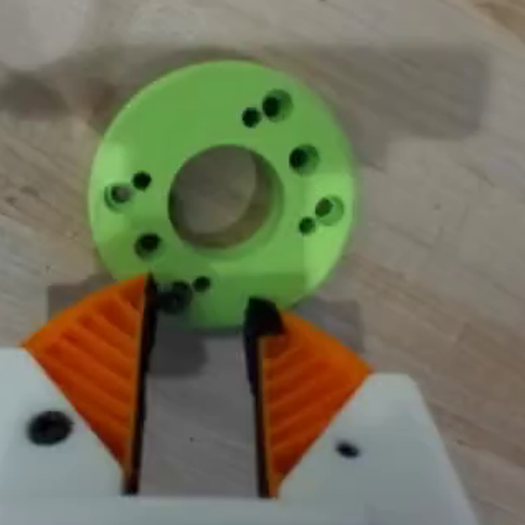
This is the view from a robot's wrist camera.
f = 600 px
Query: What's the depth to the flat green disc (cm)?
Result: 18.8 centimeters
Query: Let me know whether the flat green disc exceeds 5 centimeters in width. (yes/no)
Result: Yes
